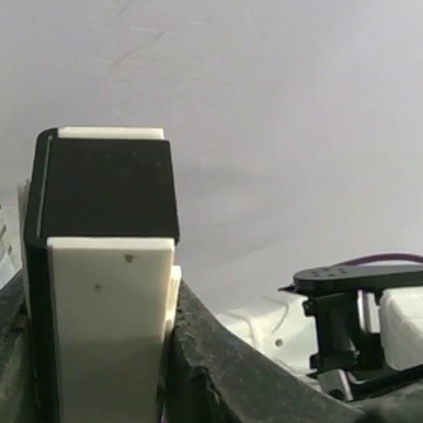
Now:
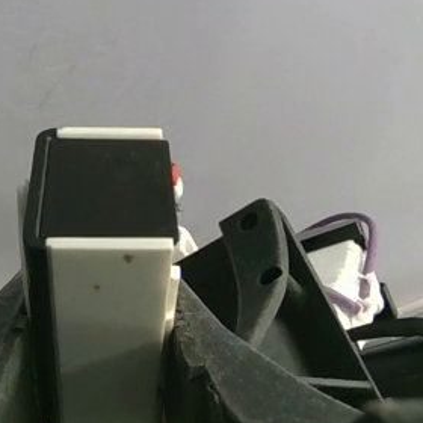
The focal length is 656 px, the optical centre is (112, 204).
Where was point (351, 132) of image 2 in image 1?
[415, 178]
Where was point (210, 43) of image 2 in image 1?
[308, 49]
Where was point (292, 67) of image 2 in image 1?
[380, 97]
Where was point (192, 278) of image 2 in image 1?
moved
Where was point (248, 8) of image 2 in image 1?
[357, 25]
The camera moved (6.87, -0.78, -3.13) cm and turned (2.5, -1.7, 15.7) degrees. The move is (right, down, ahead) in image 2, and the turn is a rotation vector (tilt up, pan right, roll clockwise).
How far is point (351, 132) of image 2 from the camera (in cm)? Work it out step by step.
Same point in image 1: (415, 178)
Lens distortion: small
Without the rotation = (415, 178) rotated by (-2.5, 1.7, -15.7) degrees = (423, 122)
Shift in x = 423 - 351 = 72 px
Pixels from centre = 423 - 112 = 311 px
Depth = (focal length · move right - pixels from centre · move ahead) / shift = (656 · 6.87 - 311 · (-3.13)) / 72 = (4506.72 - (-973.43)) / 72 = 5480.15 / 72 = 76.1 cm
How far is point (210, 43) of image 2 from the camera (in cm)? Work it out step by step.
Same point in image 1: (308, 49)
Lens distortion: small
Without the rotation = (308, 49) rotated by (-2.5, 1.7, -15.7) degrees = (281, 28)
Shift in x = 281 - 210 = 71 px
Pixels from centre = 281 - 112 = 169 px
Depth = (focal length · move right - pixels from centre · move ahead) / shift = (656 · 6.87 - 169 · (-3.13)) / 71 = (4506.72 - (-528.97)) / 71 = 5035.69 / 71 = 70.9 cm
